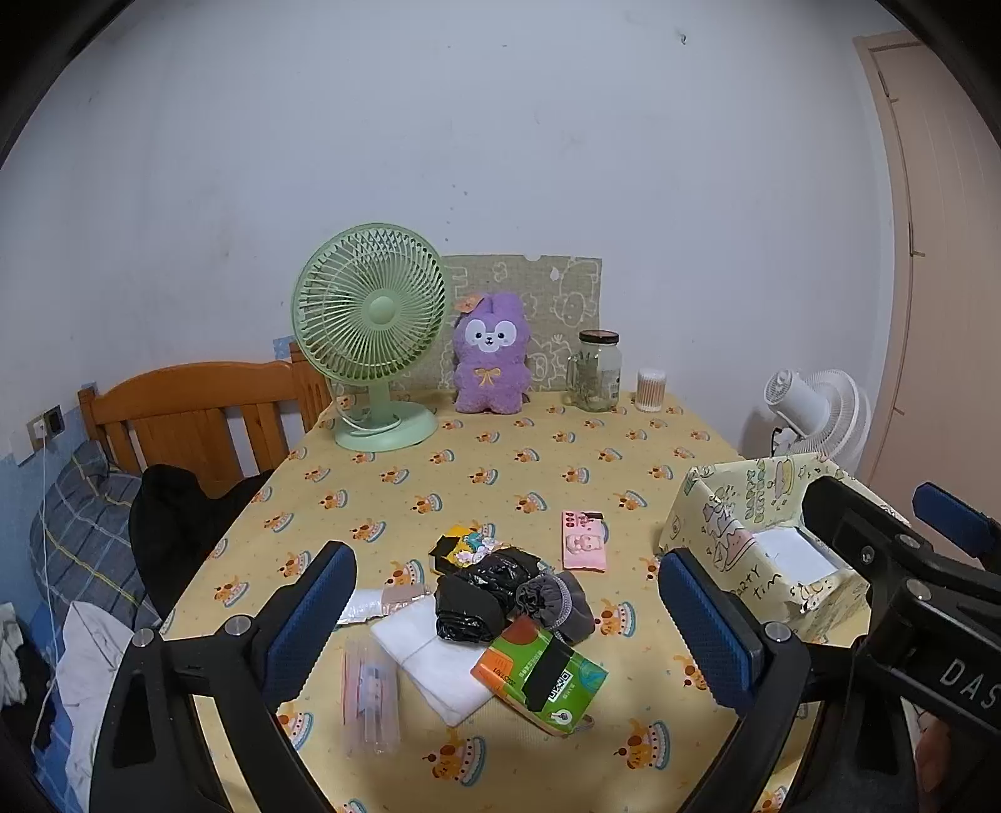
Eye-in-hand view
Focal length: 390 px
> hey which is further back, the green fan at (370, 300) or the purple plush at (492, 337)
The purple plush.
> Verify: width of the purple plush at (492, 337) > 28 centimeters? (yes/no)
No.
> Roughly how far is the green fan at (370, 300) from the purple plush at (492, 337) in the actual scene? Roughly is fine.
Around 11 inches.
